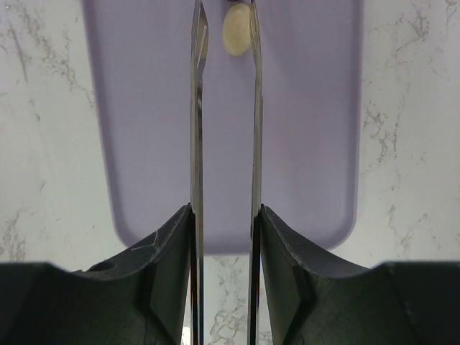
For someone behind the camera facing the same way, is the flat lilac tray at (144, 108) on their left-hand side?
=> Yes.
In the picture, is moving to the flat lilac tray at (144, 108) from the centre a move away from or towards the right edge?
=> Away from.
